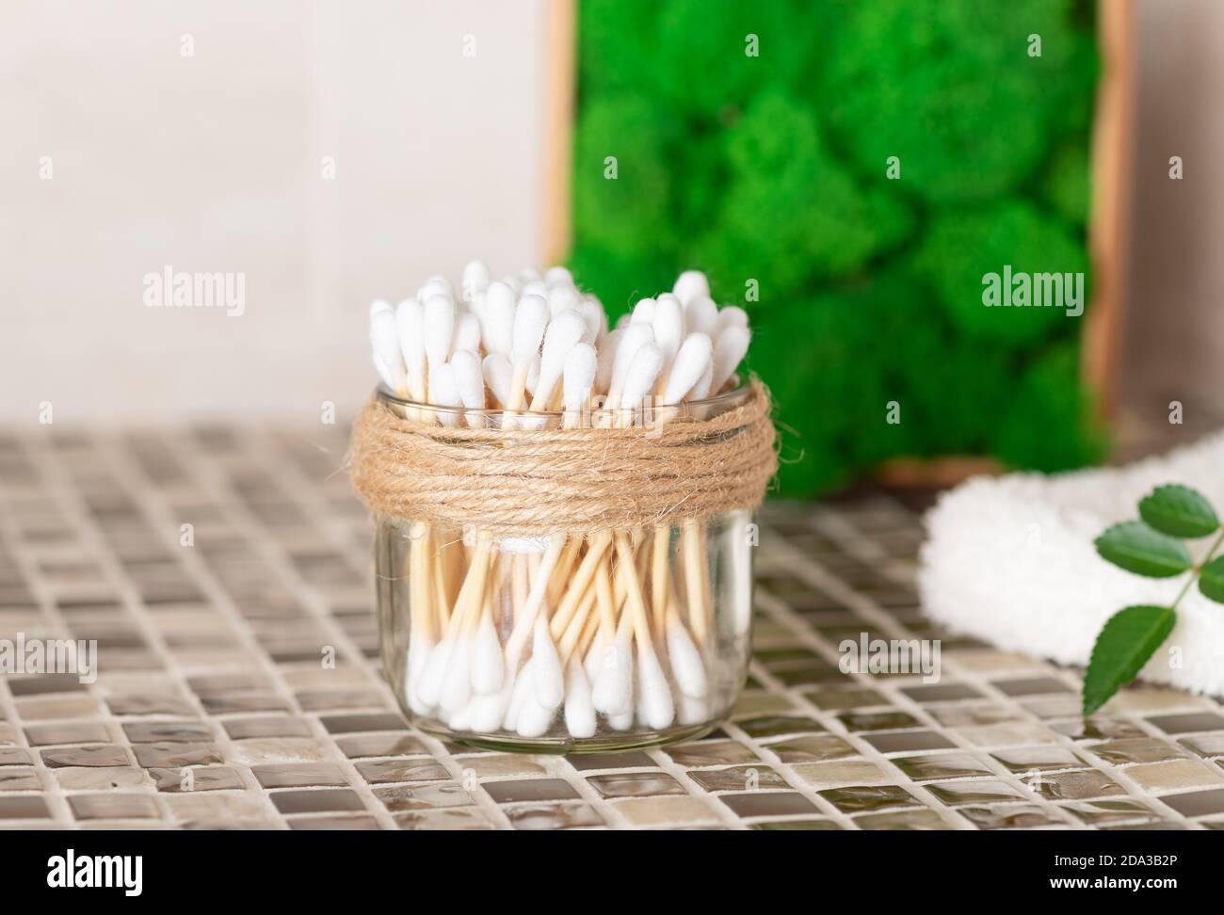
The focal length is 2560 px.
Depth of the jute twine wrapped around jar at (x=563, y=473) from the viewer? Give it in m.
Roughly 0.470 m from the viewpoint.
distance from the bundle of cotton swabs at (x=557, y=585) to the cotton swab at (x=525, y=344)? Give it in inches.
My estimate is 1.8 in.
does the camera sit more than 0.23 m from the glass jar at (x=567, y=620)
yes
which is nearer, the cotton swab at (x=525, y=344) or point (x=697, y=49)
The cotton swab at (x=525, y=344).
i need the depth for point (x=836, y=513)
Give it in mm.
Its depth is about 686 mm.
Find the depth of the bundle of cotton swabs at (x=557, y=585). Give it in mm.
479 mm, roughly.
